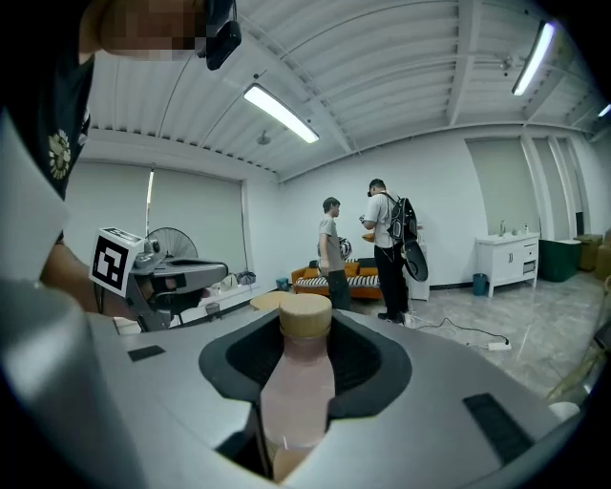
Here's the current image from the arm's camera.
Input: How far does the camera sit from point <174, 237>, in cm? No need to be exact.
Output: About 143 cm.
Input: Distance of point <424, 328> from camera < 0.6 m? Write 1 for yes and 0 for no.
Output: 0
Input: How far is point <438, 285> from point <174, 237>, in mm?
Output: About 4000 mm.
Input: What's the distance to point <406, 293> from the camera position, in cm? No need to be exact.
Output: About 162 cm.
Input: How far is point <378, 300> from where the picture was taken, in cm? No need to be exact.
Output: About 217 cm.
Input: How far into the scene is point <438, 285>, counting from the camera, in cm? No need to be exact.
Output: About 191 cm.
